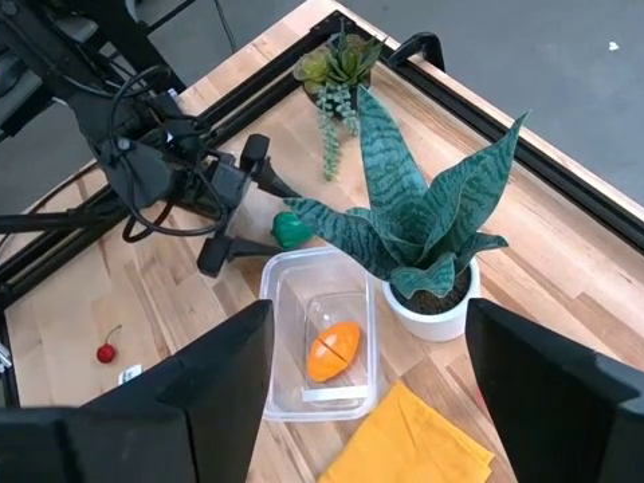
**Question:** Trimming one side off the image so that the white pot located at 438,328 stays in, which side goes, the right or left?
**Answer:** left

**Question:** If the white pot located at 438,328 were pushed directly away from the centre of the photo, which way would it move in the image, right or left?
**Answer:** right

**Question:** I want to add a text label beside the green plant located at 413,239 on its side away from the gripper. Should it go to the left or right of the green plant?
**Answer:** right

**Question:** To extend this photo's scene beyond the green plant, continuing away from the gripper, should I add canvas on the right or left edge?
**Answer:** right

